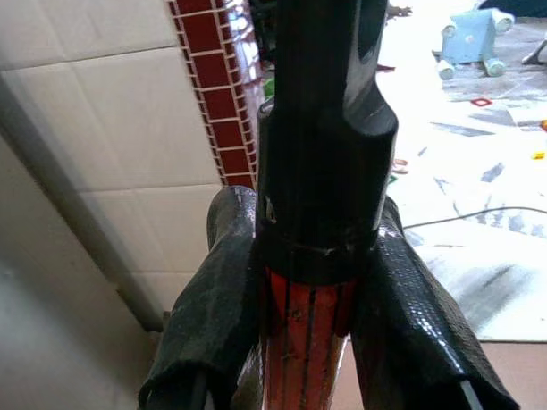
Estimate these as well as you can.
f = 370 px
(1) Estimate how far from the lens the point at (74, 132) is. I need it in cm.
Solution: 59.2
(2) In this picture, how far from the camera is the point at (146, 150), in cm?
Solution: 59.6
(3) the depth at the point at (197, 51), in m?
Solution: 0.483
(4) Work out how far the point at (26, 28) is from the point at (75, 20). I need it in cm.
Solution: 7.5
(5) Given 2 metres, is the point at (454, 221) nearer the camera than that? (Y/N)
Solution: Y
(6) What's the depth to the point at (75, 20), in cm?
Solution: 48.2
